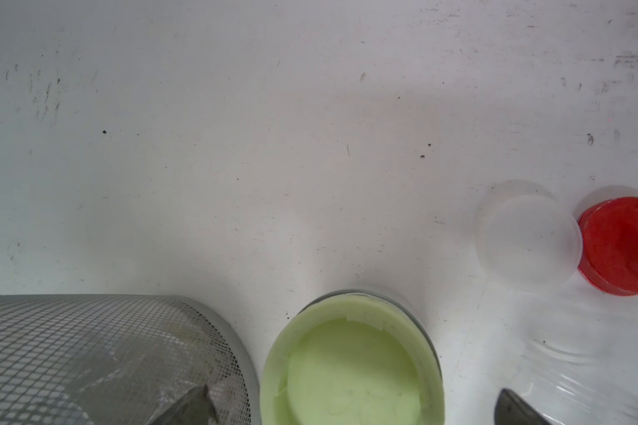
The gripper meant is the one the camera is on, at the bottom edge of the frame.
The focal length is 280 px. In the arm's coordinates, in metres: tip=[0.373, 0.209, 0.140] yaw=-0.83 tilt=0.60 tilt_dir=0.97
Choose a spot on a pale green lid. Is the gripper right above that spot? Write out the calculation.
Pale green lid: pixel (351, 395)
Going straight down, the gripper lands at: (361, 377)
Error right in the image ≈ -0.005 m
Error up in the image ≈ -0.008 m
Image right, in the arm's axes = (cos(yaw), sin(yaw)) = (cos(-0.83), sin(-0.83)) = (0.675, -0.738)
Image up, in the arm's axes = (-sin(yaw), cos(yaw)) = (0.738, 0.675)
Move = error right · image right + error up · image up = -0.005 · (0.675, -0.738) + (-0.008) · (0.738, 0.675) = (-0.009, -0.002) m
New position = tip + move = (0.373, 0.209) + (-0.009, -0.002) = (0.364, 0.207) m
Distance to move = √((-0.009)² + (-0.002)²) = 0.009 m
Lined up (within 0.02 m)? 0.009 < 0.02, so yes
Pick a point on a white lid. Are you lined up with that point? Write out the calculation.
White lid: pixel (528, 237)
Going straight down, the gripper lands at: (361, 377)
Error right in the image ≈ 0.115 m
Error up in the image ≈ 0.070 m
Image right, in the arm's axes = (cos(yaw), sin(yaw)) = (cos(-0.83), sin(-0.83)) = (0.675, -0.738)
Image up, in the arm's axes = (-sin(yaw), cos(yaw)) = (0.738, 0.675)
Move = error right · image right + error up · image up = 0.115 · (0.675, -0.738) + 0.070 · (0.738, 0.675) = (0.129, -0.038) m
New position = tip + move = (0.373, 0.209) + (0.129, -0.038) = (0.502, 0.171) m
Distance to move = √(0.129² + (-0.038)²) = 0.134 m
Lined up (within 0.02 m)? 0.134 ≥ 0.02, so no
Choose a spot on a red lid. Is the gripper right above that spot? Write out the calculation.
Red lid: pixel (630, 246)
Going straight down, the gripper lands at: (361, 377)
Error right in the image ≈ 0.177 m
Error up in the image ≈ 0.062 m
Image right, in the arm's axes = (cos(yaw), sin(yaw)) = (cos(-0.83), sin(-0.83)) = (0.675, -0.738)
Image up, in the arm's axes = (-sin(yaw), cos(yaw)) = (0.738, 0.675)
Move = error right · image right + error up · image up = 0.177 · (0.675, -0.738) + 0.062 · (0.738, 0.675) = (0.165, -0.089) m
New position = tip + move = (0.373, 0.209) + (0.165, -0.089) = (0.538, 0.120) m
Distance to move = √(0.165² + (-0.089)²) = 0.187 m
Lined up (within 0.02 m)? 0.187 ≥ 0.02, so no
